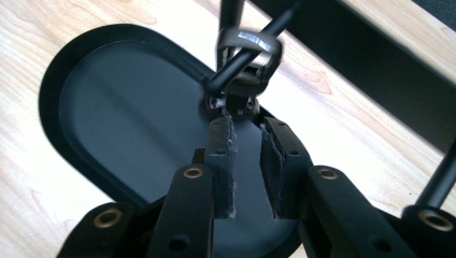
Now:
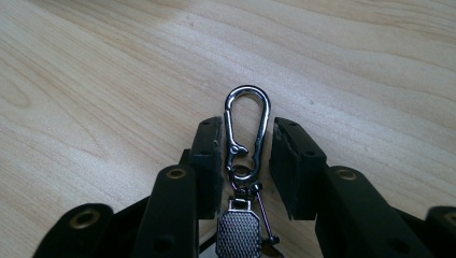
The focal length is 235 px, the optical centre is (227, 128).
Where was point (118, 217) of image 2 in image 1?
on the gripper
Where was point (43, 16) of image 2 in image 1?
out of view
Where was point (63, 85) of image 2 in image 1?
out of view
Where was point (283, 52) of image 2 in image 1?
out of view
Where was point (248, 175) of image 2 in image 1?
out of view
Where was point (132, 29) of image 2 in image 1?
out of view
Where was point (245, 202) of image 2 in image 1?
out of view
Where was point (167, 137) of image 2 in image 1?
out of view
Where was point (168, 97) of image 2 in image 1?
out of view
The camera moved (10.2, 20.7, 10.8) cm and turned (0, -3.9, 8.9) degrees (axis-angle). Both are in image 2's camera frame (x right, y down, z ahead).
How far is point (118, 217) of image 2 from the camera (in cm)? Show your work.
Same point in image 1: it moves with the camera, so can't triangulate
Depth ≈ 6.1 cm
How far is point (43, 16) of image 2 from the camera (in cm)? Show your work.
Same point in image 1: out of view, so can't triangulate
Depth ≈ 12.6 cm
